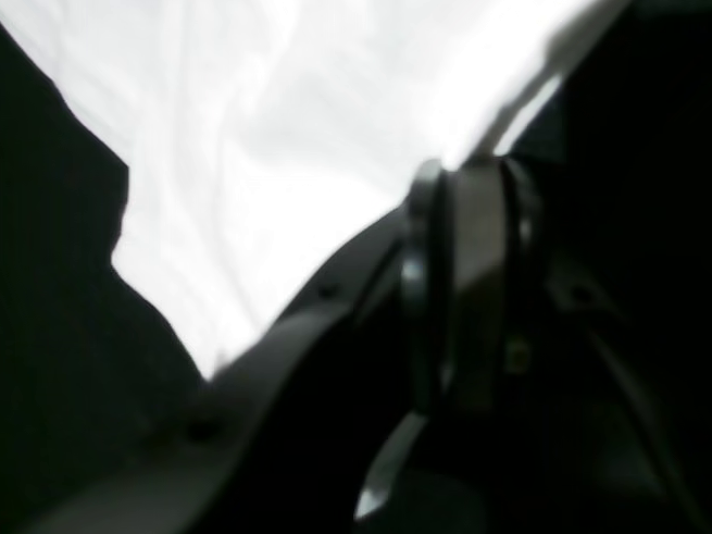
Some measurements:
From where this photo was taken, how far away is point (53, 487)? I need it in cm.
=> 31.5
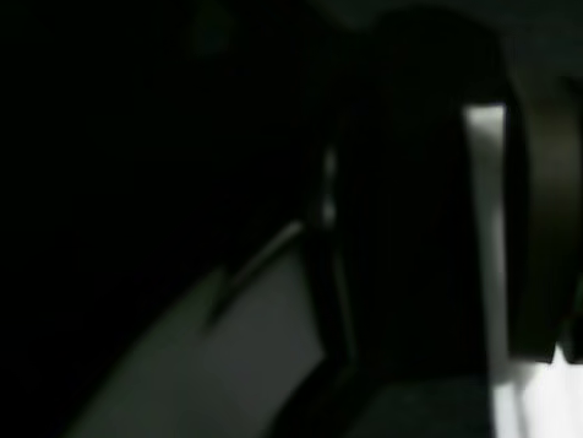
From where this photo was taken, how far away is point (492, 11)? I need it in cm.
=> 12.4
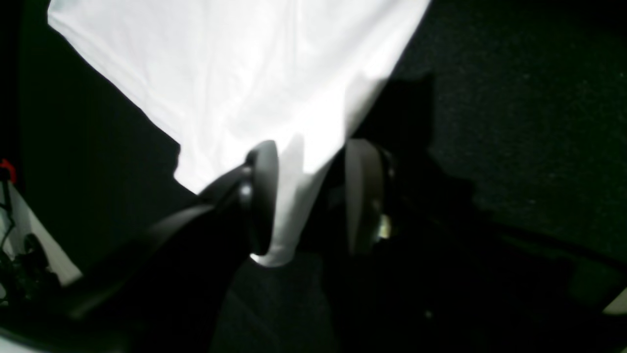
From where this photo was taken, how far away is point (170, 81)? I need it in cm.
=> 18.3
